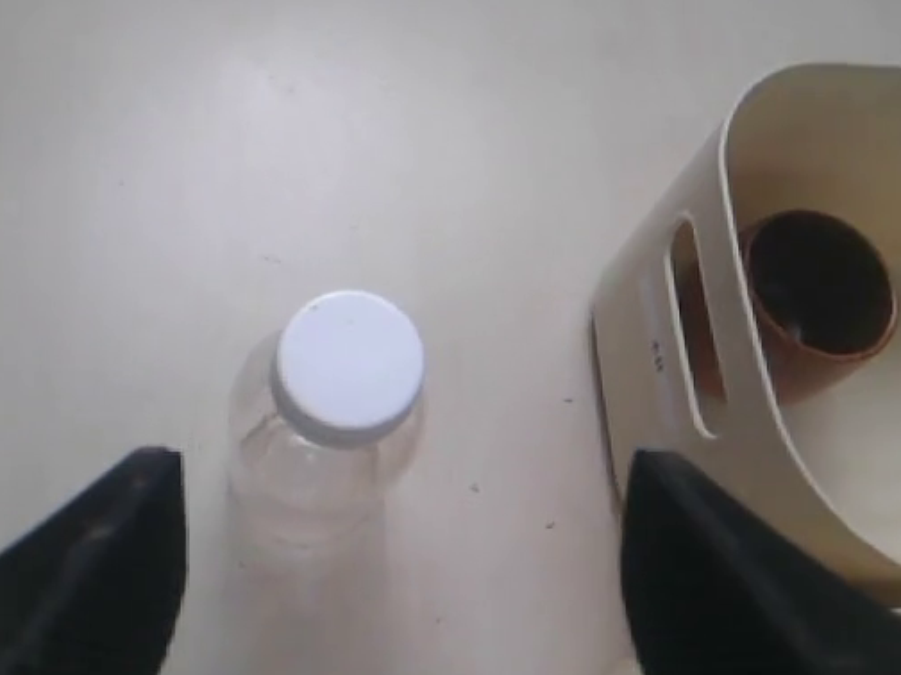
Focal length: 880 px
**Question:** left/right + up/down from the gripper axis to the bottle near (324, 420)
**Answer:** 2.1 cm left and 3.6 cm down

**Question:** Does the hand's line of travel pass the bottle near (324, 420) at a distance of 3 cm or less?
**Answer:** no

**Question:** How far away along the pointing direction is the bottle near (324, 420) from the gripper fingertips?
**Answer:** 8.9 cm

